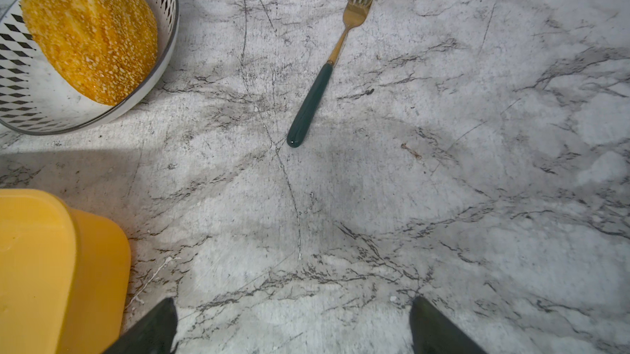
The gripper tips — how far from the box at (32, 266)? Answer: Right now, the box at (32, 266) is 26.0 cm from the gripper tips.
hmm, the patterned plate at (14, 91)... left of my hand or right? Answer: Horizontally, the patterned plate at (14, 91) is offset from the gripper to the left.
With respect to the gripper, is the green-handled fork at (315, 91) located on the left or on the right? Answer: The green-handled fork at (315, 91) is positioned to the gripper's right.
